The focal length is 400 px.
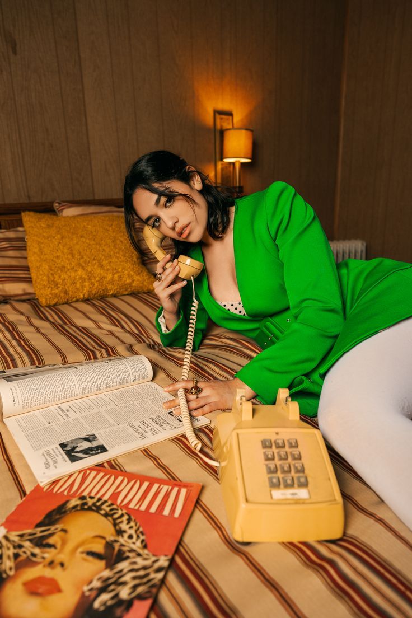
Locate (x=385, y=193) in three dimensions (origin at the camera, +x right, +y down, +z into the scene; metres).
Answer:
(1.45, -0.93, 3.25)

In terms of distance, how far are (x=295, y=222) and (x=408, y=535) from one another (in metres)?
0.79

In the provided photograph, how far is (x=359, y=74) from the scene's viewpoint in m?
3.27

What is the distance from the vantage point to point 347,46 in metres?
3.30

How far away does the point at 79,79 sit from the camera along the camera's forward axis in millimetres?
2350

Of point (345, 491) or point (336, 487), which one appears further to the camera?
point (345, 491)

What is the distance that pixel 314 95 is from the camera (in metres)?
3.28

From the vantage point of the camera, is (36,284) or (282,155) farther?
(282,155)

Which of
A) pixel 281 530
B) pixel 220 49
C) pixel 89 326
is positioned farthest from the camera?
pixel 220 49

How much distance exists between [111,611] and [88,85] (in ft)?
8.57

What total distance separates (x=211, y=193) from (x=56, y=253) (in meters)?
0.79

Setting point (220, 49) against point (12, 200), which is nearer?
point (12, 200)

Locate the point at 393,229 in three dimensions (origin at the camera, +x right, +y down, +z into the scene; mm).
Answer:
(1511, -637, 3244)

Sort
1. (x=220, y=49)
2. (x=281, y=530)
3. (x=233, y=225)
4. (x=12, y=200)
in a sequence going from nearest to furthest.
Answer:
(x=281, y=530)
(x=233, y=225)
(x=12, y=200)
(x=220, y=49)

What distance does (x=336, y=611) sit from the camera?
48 cm

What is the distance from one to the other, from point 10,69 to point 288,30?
2056 millimetres

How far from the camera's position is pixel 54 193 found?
7.93 ft

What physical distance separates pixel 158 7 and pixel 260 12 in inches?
32.6

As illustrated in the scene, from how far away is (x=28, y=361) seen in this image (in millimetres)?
1212

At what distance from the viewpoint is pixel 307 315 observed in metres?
1.01

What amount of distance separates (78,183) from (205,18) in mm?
1417

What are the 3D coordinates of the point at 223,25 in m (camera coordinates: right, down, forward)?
(0.12, -1.94, 2.77)

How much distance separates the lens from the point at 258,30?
9.57 ft
